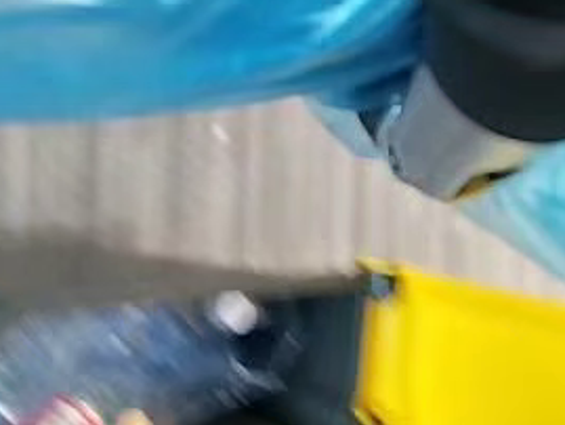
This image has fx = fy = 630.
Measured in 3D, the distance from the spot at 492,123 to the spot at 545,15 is 2 cm.
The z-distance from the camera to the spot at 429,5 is 7 cm.
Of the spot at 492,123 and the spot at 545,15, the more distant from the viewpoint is the spot at 492,123.
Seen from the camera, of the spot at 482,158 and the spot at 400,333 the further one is the spot at 400,333.
